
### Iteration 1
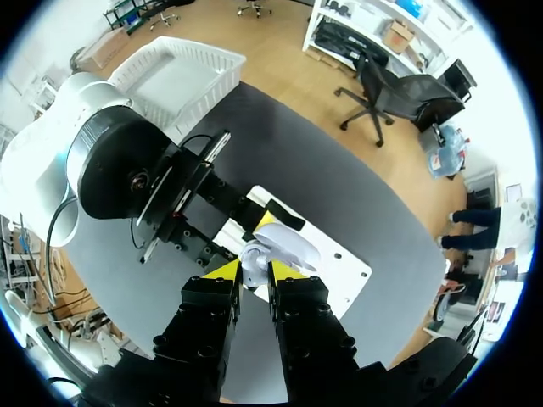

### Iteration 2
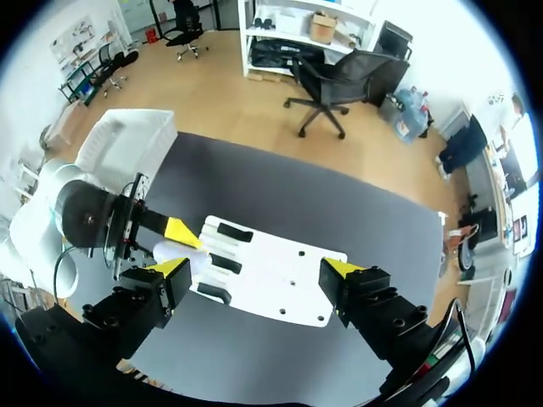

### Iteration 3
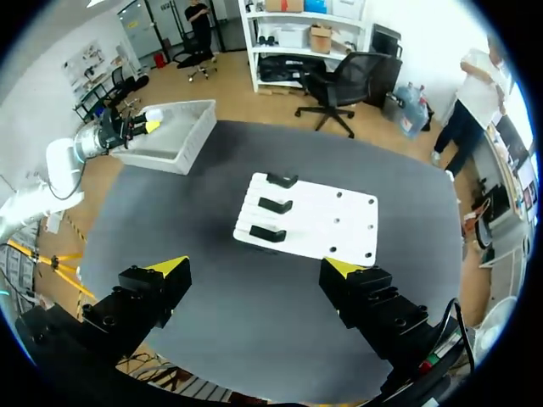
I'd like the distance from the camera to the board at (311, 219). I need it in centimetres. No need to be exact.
36
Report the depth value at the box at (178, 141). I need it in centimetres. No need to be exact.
52
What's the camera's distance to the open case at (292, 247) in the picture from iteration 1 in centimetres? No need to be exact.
11
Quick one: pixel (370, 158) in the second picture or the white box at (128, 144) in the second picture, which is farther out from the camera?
pixel (370, 158) in the second picture
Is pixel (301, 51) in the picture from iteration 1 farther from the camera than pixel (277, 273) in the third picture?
yes
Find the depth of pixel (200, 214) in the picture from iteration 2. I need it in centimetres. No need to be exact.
36
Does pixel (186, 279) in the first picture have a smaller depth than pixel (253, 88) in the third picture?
yes
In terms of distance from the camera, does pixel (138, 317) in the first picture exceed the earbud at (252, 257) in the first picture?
yes
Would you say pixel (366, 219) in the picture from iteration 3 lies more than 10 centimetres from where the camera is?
yes
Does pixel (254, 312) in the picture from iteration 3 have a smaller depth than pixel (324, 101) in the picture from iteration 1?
yes
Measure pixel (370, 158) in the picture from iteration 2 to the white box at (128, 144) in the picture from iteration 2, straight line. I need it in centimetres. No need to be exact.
158
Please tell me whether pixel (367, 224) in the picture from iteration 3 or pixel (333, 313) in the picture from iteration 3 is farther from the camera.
pixel (367, 224) in the picture from iteration 3
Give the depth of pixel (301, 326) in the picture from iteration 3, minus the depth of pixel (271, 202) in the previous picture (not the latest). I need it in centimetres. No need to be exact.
-11
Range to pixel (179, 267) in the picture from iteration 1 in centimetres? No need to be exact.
29
